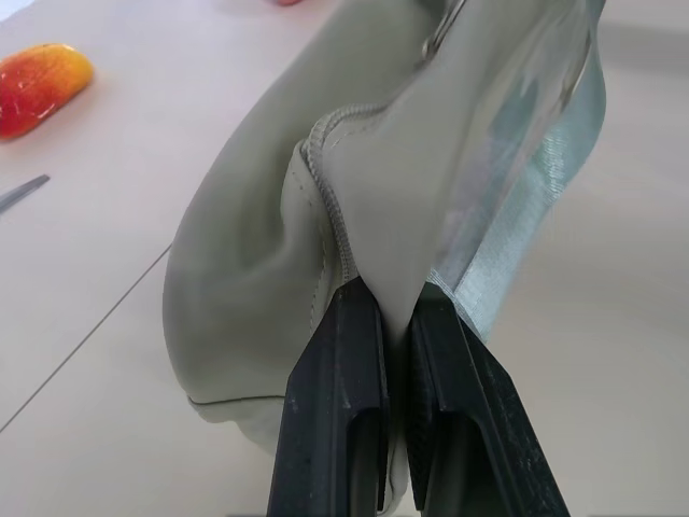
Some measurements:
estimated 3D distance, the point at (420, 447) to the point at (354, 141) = 6 centimetres
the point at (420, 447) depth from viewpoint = 7 centimetres
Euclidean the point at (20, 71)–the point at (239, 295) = 37 centimetres
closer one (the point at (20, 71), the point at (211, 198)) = the point at (211, 198)
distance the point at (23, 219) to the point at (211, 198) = 28 centimetres
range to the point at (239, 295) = 11 centimetres
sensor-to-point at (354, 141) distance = 9 centimetres
